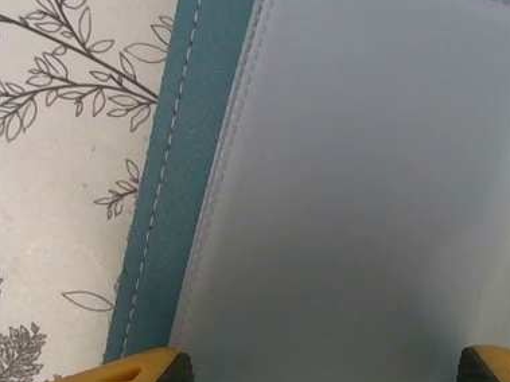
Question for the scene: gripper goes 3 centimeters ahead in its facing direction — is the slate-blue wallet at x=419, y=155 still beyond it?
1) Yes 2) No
2
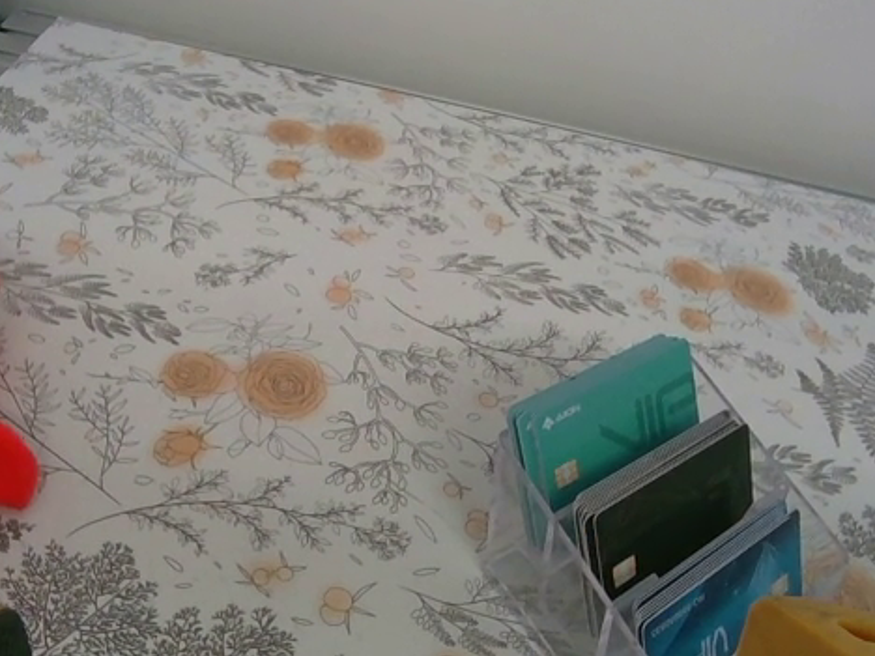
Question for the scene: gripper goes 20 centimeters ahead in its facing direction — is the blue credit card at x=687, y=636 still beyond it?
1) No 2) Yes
1
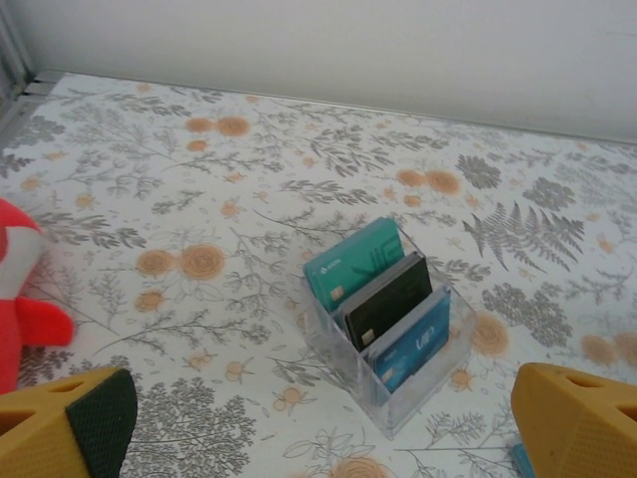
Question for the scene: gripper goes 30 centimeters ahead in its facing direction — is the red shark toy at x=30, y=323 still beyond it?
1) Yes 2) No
2
